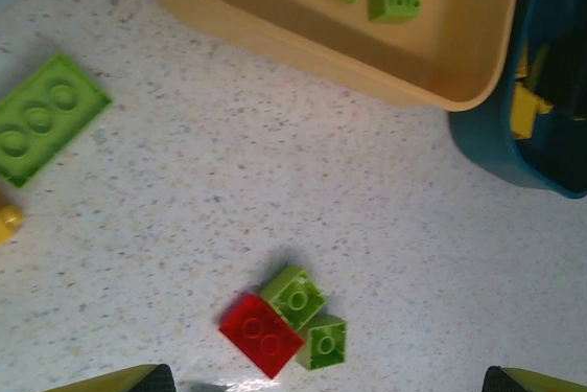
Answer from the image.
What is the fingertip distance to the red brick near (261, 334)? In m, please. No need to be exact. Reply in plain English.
0.18 m from the fingertips.

